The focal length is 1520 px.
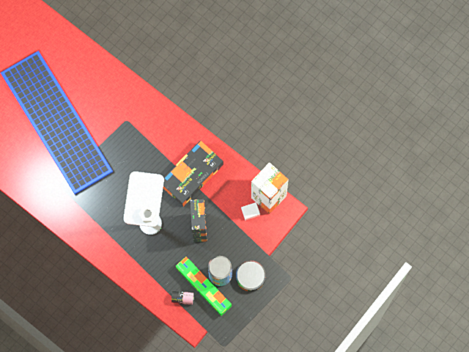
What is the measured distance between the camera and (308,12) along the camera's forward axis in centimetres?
547.8

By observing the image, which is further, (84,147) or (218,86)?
(218,86)

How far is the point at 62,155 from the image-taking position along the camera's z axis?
14.480 feet

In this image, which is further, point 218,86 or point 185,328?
point 218,86

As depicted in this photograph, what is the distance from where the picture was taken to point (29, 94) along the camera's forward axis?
445.9cm

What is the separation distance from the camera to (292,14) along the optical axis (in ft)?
17.97

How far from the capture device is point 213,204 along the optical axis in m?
4.39

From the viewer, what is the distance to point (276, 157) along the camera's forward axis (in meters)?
5.35

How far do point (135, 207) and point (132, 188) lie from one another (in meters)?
0.05

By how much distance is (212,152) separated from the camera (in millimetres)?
4384

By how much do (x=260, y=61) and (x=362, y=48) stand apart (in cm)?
36.9

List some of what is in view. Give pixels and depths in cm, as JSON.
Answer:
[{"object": "can", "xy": [220, 270], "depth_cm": 422.2}, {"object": "box", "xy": [198, 220], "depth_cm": 420.3}]

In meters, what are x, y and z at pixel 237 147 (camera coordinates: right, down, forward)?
(0.012, -0.102, 5.359)

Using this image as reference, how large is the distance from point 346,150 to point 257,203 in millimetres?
1031

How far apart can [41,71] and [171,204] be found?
0.56 meters

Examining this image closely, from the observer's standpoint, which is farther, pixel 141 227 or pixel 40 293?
pixel 40 293

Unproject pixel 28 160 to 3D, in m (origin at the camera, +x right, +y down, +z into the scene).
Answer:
(-0.603, -0.046, 4.430)

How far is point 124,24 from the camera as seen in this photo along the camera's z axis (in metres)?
5.47
